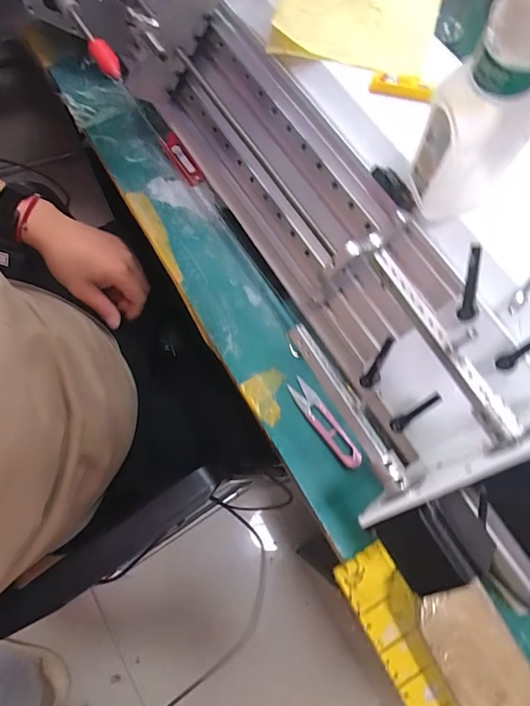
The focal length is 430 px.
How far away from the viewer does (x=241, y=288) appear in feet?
1.576

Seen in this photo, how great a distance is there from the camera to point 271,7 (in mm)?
432

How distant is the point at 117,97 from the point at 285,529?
36.06 inches

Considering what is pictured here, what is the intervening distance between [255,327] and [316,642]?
0.867 meters

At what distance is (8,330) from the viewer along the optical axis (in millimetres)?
313

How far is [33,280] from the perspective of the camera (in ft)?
1.723

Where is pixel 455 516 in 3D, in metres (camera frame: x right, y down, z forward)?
(0.123, 0.105, 0.276)

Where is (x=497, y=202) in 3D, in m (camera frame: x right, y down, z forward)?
(0.195, -0.126, 0.360)

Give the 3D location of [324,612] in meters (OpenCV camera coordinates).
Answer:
(0.138, 0.607, 1.001)

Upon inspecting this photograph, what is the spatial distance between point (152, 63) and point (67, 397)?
37.2cm

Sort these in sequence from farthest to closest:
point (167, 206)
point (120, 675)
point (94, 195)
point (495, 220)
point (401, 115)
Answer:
point (94, 195) > point (120, 675) > point (167, 206) > point (401, 115) > point (495, 220)

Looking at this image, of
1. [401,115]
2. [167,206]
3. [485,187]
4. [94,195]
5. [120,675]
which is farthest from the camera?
[94,195]

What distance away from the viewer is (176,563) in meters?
1.048

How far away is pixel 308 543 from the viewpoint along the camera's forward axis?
39.05 inches

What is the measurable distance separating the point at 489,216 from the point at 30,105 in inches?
66.98

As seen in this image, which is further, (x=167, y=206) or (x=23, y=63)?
(x=23, y=63)

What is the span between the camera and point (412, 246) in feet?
1.210

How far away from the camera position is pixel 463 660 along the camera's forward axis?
30.8cm

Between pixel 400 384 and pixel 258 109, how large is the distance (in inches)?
12.13

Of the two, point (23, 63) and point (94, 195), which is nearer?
point (23, 63)

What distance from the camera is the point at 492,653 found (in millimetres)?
313

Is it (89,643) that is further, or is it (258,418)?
(89,643)

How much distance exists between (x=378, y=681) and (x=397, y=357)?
0.873m
